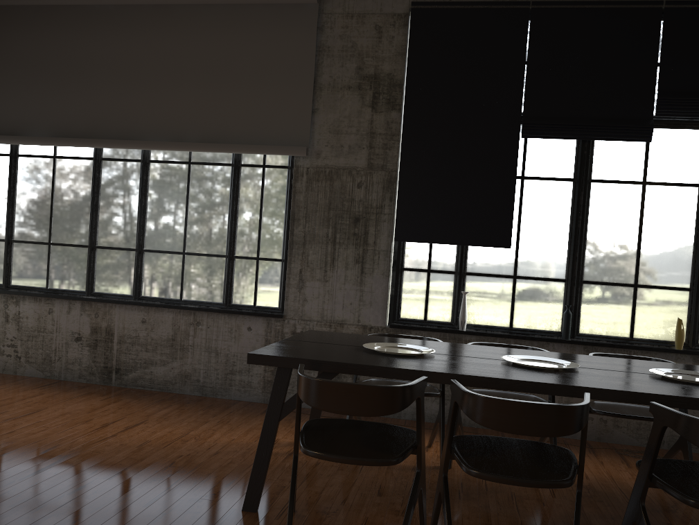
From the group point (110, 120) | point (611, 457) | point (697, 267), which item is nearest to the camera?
point (611, 457)

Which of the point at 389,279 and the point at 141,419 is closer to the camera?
the point at 141,419

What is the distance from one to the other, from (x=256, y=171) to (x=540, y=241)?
3.18 meters

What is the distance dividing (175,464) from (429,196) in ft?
11.9

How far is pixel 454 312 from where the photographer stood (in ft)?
21.3

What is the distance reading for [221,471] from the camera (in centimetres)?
452

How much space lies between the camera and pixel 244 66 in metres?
6.84

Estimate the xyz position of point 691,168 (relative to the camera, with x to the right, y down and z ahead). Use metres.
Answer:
(3.40, -0.93, 6.13)

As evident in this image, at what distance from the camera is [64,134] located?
23.6ft

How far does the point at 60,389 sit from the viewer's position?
22.2 feet

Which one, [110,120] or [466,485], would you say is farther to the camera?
[110,120]

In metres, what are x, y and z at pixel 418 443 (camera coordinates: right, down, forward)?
(0.40, 1.05, 3.52)

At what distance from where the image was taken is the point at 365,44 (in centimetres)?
664

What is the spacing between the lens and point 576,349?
6198 mm

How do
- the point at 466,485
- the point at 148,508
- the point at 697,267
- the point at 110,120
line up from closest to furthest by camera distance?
the point at 148,508, the point at 466,485, the point at 697,267, the point at 110,120

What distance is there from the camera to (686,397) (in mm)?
3404

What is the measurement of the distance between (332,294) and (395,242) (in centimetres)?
88

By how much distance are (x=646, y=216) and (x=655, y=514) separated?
3.06 metres

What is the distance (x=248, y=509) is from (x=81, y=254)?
15.1ft

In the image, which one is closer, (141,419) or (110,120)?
(141,419)

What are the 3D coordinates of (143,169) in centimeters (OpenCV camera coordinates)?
(-238, -107, 715)

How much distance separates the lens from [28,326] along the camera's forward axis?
7.32 meters

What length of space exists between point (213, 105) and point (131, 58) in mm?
1150
